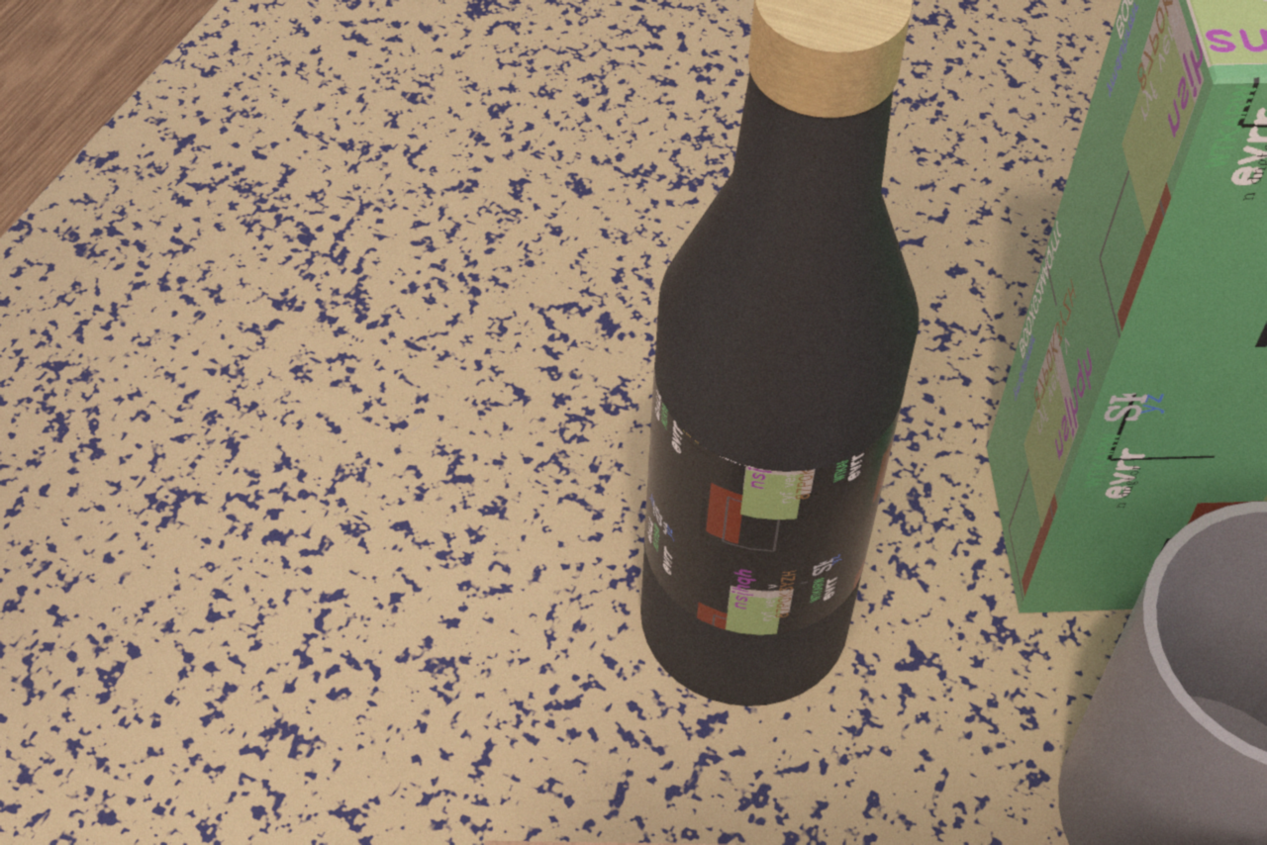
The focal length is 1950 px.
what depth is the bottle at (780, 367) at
approximately 423 mm

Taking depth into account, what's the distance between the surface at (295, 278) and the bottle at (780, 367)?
approximately 251 mm

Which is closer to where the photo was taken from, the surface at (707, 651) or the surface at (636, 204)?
the surface at (707, 651)

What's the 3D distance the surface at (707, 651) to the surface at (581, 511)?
approximately 75 mm

